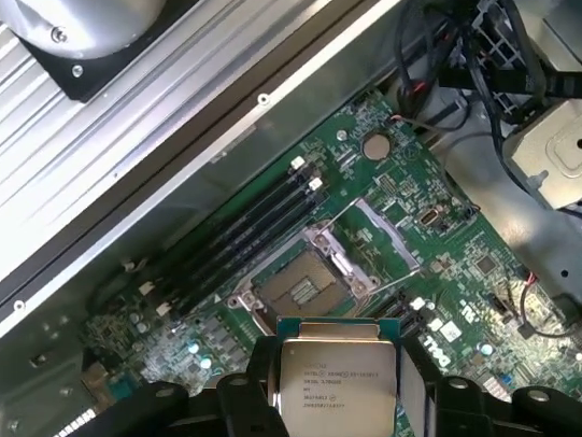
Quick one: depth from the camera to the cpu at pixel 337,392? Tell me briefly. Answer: Looks like 13.4 centimeters.
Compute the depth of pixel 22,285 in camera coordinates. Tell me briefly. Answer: 18.0 centimeters or so.
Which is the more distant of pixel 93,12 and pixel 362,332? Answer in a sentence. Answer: Pixel 93,12 is further away.
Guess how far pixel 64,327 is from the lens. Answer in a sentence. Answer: I'd say 28.0 centimeters.
